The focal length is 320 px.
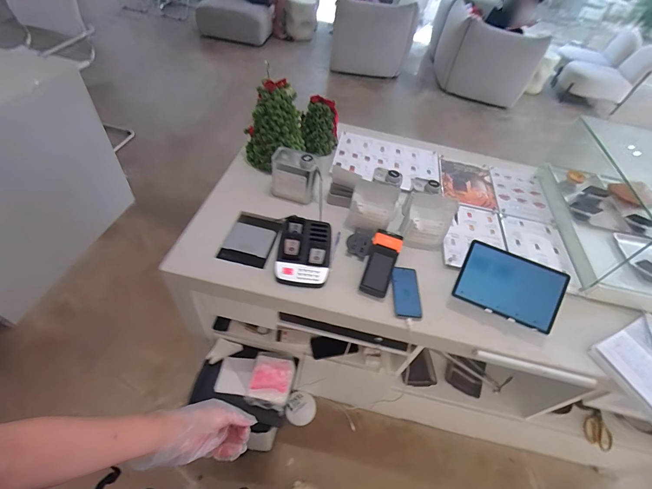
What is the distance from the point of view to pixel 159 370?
59.28 inches

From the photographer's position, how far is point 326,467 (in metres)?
1.258

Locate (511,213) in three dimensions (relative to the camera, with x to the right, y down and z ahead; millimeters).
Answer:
(672, -111, 1148)

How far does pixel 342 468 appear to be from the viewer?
4.157 ft

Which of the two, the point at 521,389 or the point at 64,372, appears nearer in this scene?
the point at 521,389

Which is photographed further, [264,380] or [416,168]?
[416,168]

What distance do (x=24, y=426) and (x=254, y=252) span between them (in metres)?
0.591

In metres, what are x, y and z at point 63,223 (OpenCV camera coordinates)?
(-1.317, -0.106, 1.591)

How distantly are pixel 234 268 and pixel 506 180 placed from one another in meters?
1.099

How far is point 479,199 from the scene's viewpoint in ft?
3.884

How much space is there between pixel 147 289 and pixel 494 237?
1675mm

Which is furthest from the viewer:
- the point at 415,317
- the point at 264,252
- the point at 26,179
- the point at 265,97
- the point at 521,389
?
the point at 26,179

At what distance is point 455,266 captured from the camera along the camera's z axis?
928 mm

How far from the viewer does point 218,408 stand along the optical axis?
612 mm

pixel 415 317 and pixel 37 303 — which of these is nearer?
pixel 415 317

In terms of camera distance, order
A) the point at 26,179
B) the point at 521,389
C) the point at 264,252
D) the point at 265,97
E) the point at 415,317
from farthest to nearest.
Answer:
the point at 26,179
the point at 521,389
the point at 265,97
the point at 264,252
the point at 415,317

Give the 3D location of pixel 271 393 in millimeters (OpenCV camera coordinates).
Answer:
(-169, 459, 978)

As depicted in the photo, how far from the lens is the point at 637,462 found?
1228 mm

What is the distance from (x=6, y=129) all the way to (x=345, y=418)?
1.808 metres

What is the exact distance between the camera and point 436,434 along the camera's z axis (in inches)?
54.70

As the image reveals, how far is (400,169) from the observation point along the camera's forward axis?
124.3 centimetres

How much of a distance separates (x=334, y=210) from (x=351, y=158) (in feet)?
0.894

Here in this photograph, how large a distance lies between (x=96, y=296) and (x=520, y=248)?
1.919 metres
